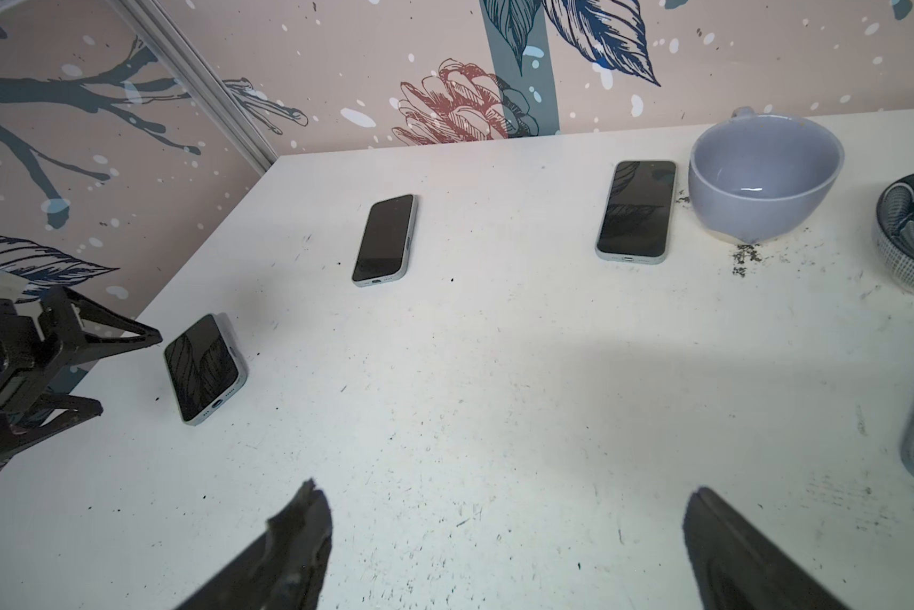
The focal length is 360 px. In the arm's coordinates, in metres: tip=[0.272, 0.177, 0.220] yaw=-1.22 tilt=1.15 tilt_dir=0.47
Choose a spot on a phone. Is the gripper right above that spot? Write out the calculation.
Phone: pixel (382, 262)
Where the gripper would land: (582, 566)
Gap right in the picture ≈ -0.219 m
Gap up in the picture ≈ 0.309 m
Picture right, in the arm's axes = (cos(yaw), sin(yaw)) = (cos(-1.22), sin(-1.22)) = (0.344, -0.939)
Picture up, in the arm's axes = (-sin(yaw), cos(yaw)) = (0.939, 0.344)
Move = gap right × picture right + gap up × picture up = -0.219 × (0.344, -0.939) + 0.309 × (0.939, 0.344) = (0.215, 0.312) m
Goal = tip + move = (0.272, 0.177) + (0.215, 0.312) = (0.487, 0.489) m
Length of the move = √(0.215² + 0.312²) = 0.379 m
Lined up (within 0.02 m)? 0.379 ≥ 0.02, so no
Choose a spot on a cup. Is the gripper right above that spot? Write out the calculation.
Cup: pixel (766, 162)
Where the gripper would land: (582, 566)
Gap right in the picture ≈ 0.229 m
Gap up in the picture ≈ 0.309 m
Picture right, in the arm's axes = (cos(yaw), sin(yaw)) = (cos(-1.22), sin(-1.22)) = (0.344, -0.939)
Picture up, in the arm's axes = (-sin(yaw), cos(yaw)) = (0.939, 0.344)
Move = gap right × picture right + gap up × picture up = 0.229 × (0.344, -0.939) + 0.309 × (0.939, 0.344) = (0.369, -0.109) m
Goal = tip + move = (0.272, 0.177) + (0.369, -0.109) = (0.641, 0.068) m
Length of the move = √(0.369² + (-0.109)²) = 0.385 m
Lined up (within 0.02 m)? 0.385 ≥ 0.02, so no
